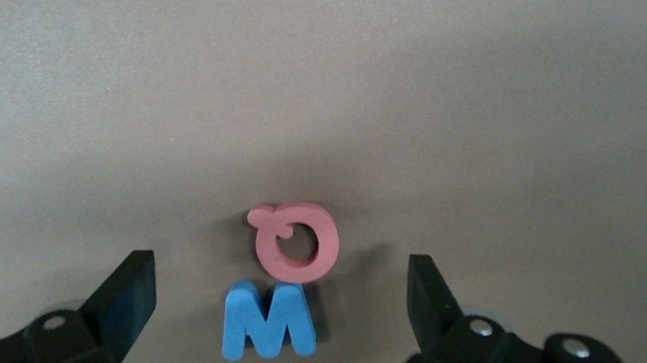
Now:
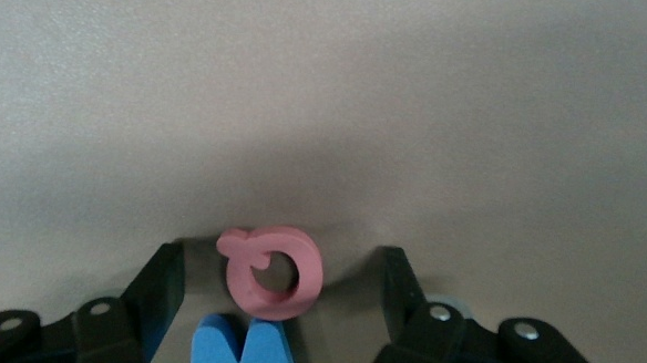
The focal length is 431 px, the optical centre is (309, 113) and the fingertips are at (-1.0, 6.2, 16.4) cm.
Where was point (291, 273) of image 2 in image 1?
[312, 241]
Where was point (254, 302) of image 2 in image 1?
[279, 267]
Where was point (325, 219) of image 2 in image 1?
[341, 196]
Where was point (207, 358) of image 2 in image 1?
[238, 316]
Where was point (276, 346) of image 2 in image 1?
[298, 307]
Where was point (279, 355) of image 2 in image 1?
[301, 314]
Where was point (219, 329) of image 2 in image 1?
[249, 290]
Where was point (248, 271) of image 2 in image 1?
[274, 240]
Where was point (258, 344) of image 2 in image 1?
[283, 305]
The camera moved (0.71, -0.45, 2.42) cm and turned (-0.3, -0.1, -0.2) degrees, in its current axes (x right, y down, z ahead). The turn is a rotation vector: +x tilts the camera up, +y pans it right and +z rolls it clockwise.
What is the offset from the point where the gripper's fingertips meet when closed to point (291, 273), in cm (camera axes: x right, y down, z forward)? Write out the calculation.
Match in image 1: (312, 241)
Lens distortion: small
With the camera's turn undone = (312, 241) rotated by (0.3, 0.1, 0.2) degrees = (312, 239)
Shift in y = 239 - 273 = -34 px
Pixels from centre = 239 - 113 = 126 px
Depth = (focal length * move down - pixels from centre * move ahead) / shift = (431 * (-0.45) - 126 * 2.42) / (-34) = (-193.95 - 304.92) / (-34) = -498.87 / (-34) = 14.7 cm
Right of the camera = (x - centre x) * depth / focal length = (291 - 309) * 14.7 / 431 = -0.6 cm
Down from the camera = (y - centre y) * depth / focal length = (273 - 113) * 14.7 / 431 = 5.5 cm
From the fingertips = (right, down, depth) - fingertips = (-0.6, 5.5, 14.7) - (-1.0, 6.2, 16.4) = (0.4, -0.7, -1.7) cm
Would the fingertips close on that exact spot? yes
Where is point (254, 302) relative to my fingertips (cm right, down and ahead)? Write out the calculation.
Match in image 1: (279, 267)
Lens distortion: small
With the camera's turn undone = (279, 267) rotated by (0.3, 0.1, 0.2) degrees = (279, 264)
Shift in y = 264 - 302 = -38 px
Pixels from centre = 264 - 113 = 151 px
Depth = (focal length * move down - pixels from centre * move ahead) / shift = (431 * (-0.45) - 151 * 2.42) / (-38) = (-193.95 - 365.42) / (-38) = -559.37 / (-38) = 14.7 cm
Right of the camera = (x - centre x) * depth / focal length = (254 - 309) * 14.7 / 431 = -1.9 cm
Down from the camera = (y - centre y) * depth / focal length = (302 - 113) * 14.7 / 431 = 6.4 cm
From the fingertips = (right, down, depth) - fingertips = (-1.9, 6.4, 14.7) - (-1.0, 6.2, 16.4) = (-0.9, 0.2, -1.7) cm
Would the fingertips close on that exact spot? yes
